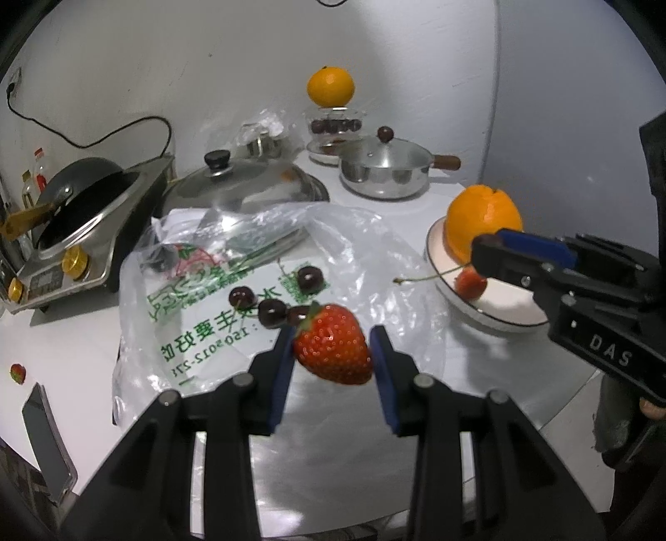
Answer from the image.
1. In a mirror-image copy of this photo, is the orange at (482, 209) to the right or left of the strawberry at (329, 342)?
left
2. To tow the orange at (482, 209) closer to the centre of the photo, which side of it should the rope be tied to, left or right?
left
